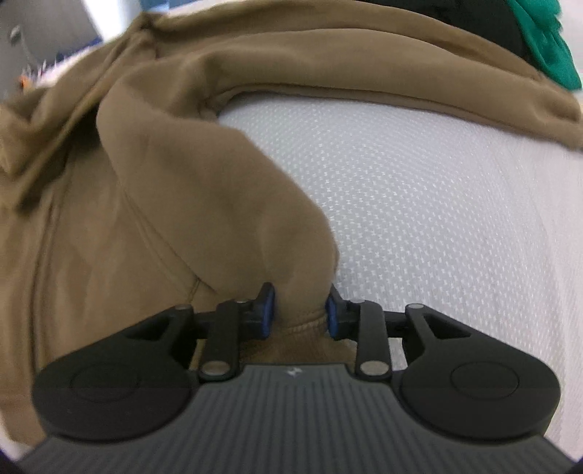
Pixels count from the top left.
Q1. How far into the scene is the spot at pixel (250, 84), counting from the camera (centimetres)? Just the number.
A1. 23.6

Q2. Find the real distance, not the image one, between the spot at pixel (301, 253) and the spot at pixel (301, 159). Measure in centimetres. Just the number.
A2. 9.7

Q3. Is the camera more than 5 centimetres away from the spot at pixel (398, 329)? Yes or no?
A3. yes

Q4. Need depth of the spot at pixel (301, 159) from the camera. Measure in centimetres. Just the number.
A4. 19.5

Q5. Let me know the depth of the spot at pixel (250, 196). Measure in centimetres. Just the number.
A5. 13.0

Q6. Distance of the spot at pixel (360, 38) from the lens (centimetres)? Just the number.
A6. 21.4

